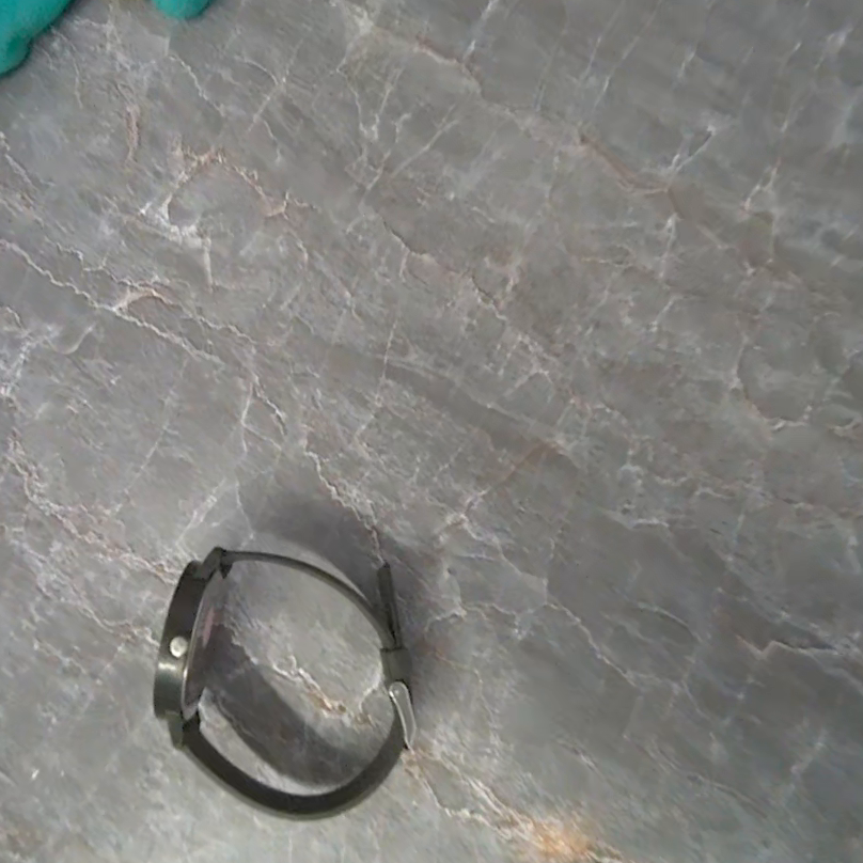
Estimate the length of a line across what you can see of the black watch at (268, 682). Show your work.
True span ~ 6.2 cm
Edges: (155, 671), (410, 698)
Span in pixels = sqrt((410 - 155)**2 + (698 - 671)**2) = 256 px
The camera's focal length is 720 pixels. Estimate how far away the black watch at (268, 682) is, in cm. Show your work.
Depth = focal length * true span / span in pixels = 720 * 6.2 / 256 = 17.4 cm
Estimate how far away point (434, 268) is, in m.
0.216
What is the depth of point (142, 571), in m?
0.212
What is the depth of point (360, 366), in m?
0.214
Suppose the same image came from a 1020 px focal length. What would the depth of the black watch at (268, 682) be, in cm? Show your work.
Depth = focal length * true span / span in pixels = 1020 * 6.2 / 256 = 24.7 cm
